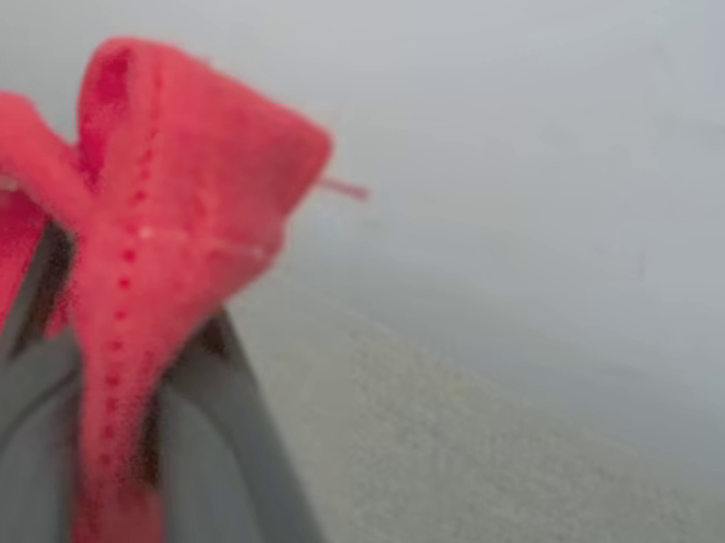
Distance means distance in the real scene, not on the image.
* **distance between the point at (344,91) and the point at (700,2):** 18.9 centimetres.
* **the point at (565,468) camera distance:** 41.7 centimetres.
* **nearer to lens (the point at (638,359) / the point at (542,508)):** The point at (542,508).
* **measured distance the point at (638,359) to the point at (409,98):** 21.8 centimetres.
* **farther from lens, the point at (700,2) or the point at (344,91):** The point at (344,91).
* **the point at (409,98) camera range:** 55.3 centimetres.
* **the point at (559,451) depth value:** 42.4 centimetres.
